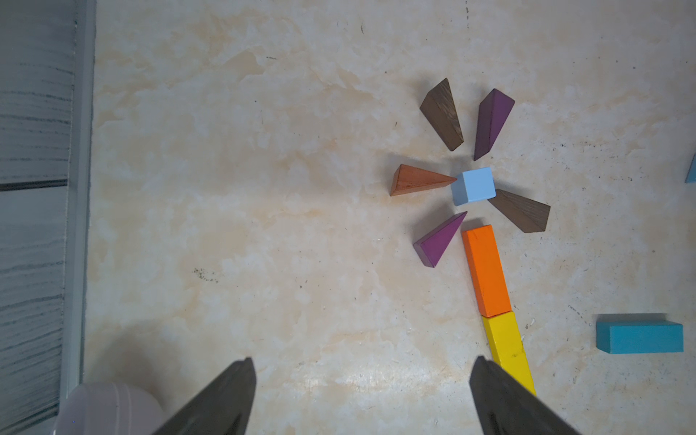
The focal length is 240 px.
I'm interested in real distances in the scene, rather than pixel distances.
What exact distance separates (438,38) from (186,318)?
39.3cm

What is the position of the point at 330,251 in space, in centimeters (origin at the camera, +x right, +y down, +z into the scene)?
(-2.7, 2.1, 25.9)

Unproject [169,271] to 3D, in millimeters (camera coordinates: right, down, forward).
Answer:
(-191, 39, 248)

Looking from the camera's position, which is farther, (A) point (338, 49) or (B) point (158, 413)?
(A) point (338, 49)

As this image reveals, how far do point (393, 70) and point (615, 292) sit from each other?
0.346 m

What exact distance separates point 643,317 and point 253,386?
41.7 cm

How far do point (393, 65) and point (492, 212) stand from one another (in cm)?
18.9

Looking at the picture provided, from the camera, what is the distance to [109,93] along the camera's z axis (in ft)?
0.821

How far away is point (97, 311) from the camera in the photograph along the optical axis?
24.3 cm

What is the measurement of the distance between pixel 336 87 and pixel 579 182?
0.963ft

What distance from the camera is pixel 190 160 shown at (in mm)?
253

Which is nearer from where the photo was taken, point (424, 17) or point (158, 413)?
point (158, 413)

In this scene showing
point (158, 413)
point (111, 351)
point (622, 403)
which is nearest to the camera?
point (158, 413)

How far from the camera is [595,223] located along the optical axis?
0.280m

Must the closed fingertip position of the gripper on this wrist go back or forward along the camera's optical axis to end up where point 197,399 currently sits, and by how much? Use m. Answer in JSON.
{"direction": "back", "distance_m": 0.024}

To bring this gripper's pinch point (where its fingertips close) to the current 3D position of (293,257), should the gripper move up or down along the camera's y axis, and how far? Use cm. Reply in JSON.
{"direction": "up", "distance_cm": 2.3}

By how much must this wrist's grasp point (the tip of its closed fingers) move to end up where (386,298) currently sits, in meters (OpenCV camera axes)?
(0.032, 0.018, 0.166)

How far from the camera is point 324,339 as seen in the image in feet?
0.838

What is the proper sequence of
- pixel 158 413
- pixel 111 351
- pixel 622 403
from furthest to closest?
pixel 622 403 > pixel 111 351 > pixel 158 413

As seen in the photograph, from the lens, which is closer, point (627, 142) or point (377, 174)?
point (377, 174)

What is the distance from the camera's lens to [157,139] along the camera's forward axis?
0.252 meters

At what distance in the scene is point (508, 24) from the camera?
0.282m

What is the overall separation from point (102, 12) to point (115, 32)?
24 millimetres

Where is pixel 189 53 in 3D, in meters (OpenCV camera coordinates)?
(-0.176, -0.175, 0.257)

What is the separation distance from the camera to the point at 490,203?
0.272 m

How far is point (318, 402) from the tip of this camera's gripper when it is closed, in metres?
0.200

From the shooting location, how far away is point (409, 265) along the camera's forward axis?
26.4 cm
